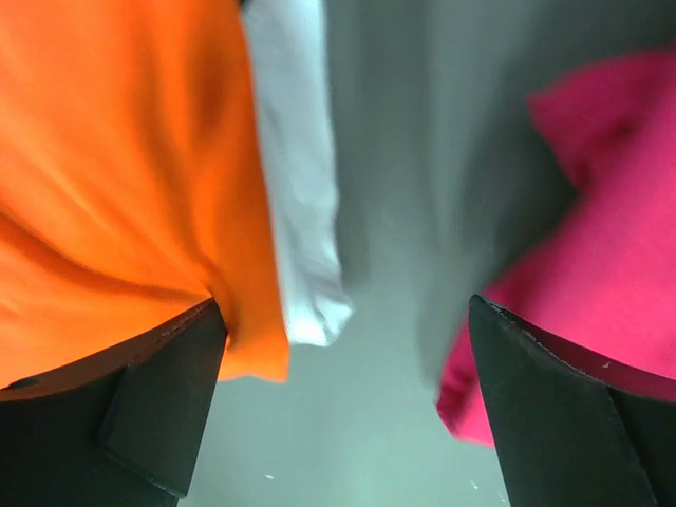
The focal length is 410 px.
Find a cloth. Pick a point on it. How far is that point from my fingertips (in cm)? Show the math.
Where the fingertips would meet: pixel (346, 307), depth: about 14.9 cm
Cloth: pixel (285, 31), depth: about 12.9 cm
Ahead = object depth - fingertip depth = 12.9 - 14.9 = -2.0 cm
Right of the fingertips: about -1.9 cm
Down from the fingertips: about -8.9 cm
Distance = sqrt(ahead^2 + right^2 + down^2) = sqrt((-2.0)^2 + (-1.9)^2 + (-8.9)^2) = 9.3 cm
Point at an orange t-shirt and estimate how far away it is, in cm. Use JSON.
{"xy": [134, 221], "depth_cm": 15.6}
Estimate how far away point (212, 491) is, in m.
0.29
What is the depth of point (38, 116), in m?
0.14
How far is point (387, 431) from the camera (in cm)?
23.1
